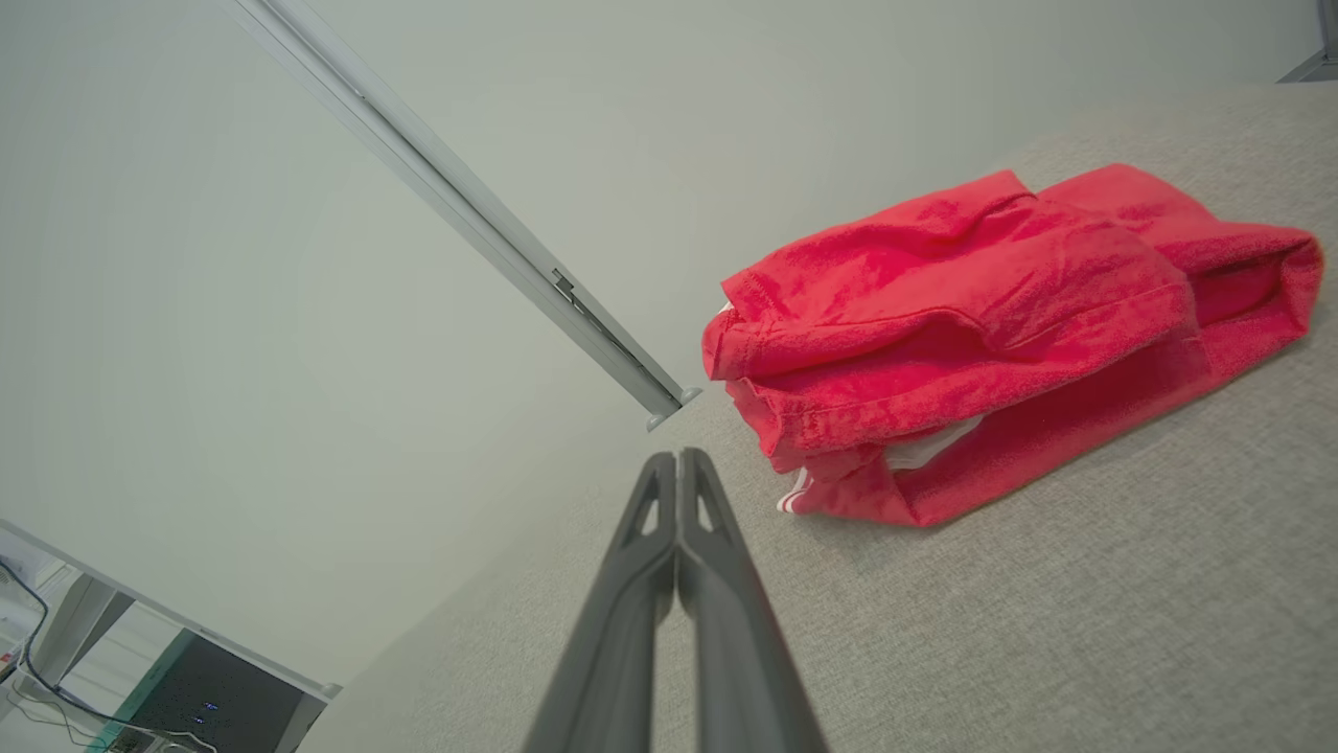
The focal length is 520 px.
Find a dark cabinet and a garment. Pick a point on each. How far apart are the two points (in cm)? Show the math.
Dark cabinet: pixel (221, 700), depth ≈ 164.4 cm
Garment: pixel (993, 323), depth ≈ 17.0 cm
Gap across the image ≈ 186.0 cm
Depth gap = 164.4 - 17.0 = 147.4 cm
Total distance = sqrt(gap across the image^2 + depth gap^2) = sqrt(186.0^2 + 147.4^2) = 237.3 cm
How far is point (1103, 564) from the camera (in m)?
0.156
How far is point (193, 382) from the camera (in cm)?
75.1
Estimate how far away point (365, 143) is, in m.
0.622
